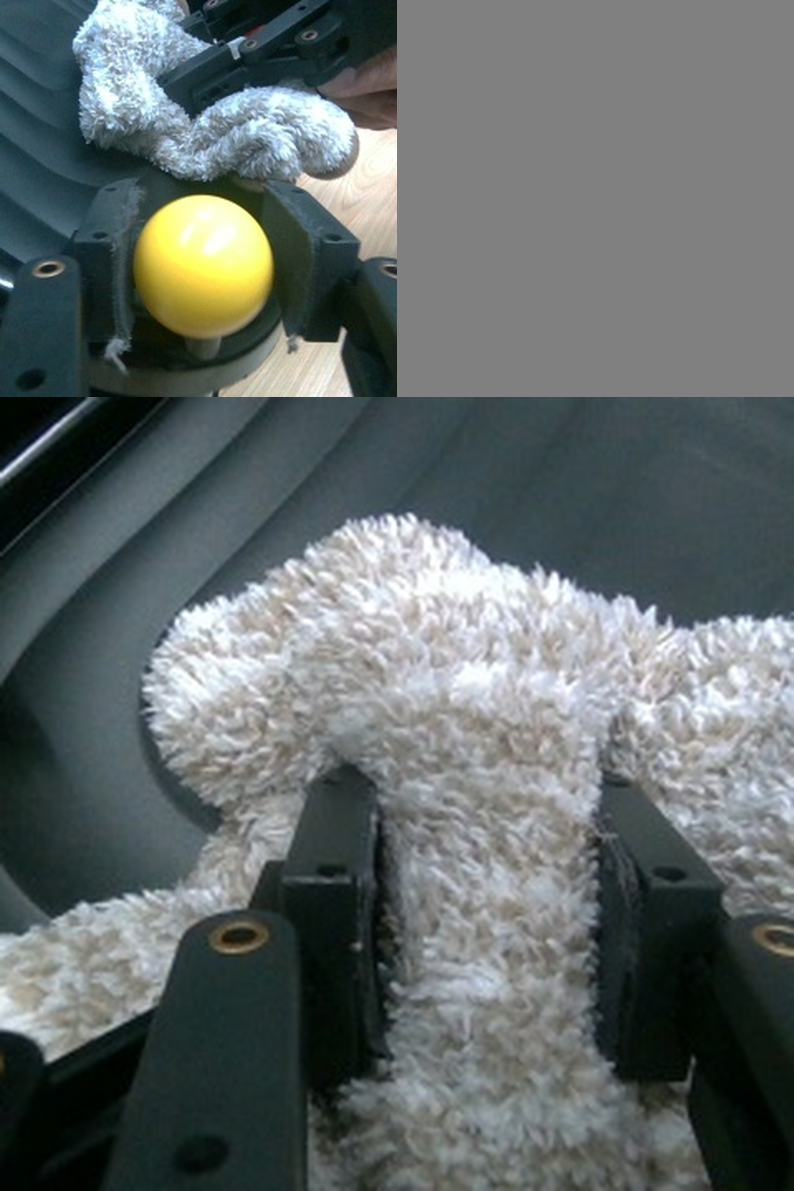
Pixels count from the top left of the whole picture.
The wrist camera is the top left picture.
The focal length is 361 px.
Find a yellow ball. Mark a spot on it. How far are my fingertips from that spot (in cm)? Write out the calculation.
Where the fingertips would meet: at (198, 222), depth ≈ 11.4 cm
Yellow ball: at (202, 267), depth ≈ 7.1 cm
Ahead = object depth − fingertip depth = 7.1 − 11.4 = -4.3 cm
Right of the fingertips ≈ -0.3 cm
Down from the fingertips ≈ 0.6 cm
Straight-line distance = √(ahead² + right² + down²) = √((-4.3)² + (-0.3)² + 0.6²) = 4.4 cm
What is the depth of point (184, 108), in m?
0.155
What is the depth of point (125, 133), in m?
0.147
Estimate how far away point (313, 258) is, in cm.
7.1
